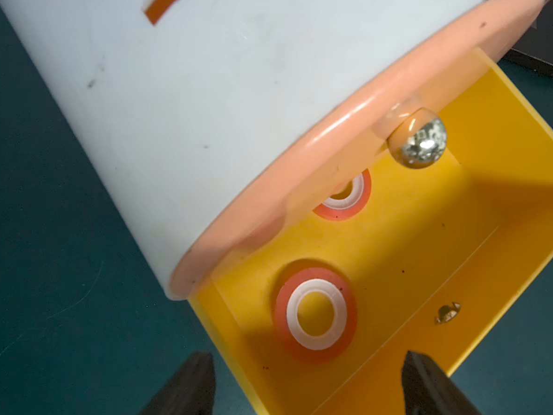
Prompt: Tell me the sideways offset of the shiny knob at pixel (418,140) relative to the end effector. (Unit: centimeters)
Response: My estimate is 4.2 cm right.

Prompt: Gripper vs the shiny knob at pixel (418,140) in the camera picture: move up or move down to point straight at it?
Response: It has to go up to point at the shiny knob at pixel (418,140).

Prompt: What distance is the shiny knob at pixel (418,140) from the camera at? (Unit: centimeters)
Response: Approximately 12.1 cm.

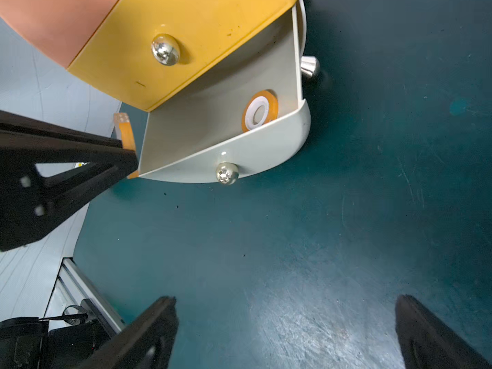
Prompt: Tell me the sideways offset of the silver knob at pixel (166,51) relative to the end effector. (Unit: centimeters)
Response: My estimate is 10.0 cm left.

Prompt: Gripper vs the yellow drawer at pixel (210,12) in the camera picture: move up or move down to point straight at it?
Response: It has to go up to point at the yellow drawer at pixel (210,12).

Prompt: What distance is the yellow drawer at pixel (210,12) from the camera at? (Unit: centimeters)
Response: Approximately 18.6 cm.

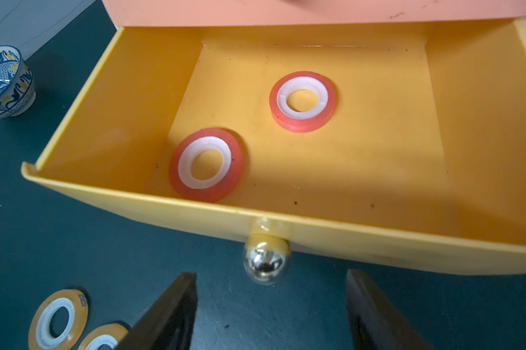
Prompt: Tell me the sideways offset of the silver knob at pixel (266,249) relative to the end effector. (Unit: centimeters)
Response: My estimate is 0.3 cm left.

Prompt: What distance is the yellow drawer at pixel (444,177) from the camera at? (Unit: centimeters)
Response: Approximately 16.2 cm.

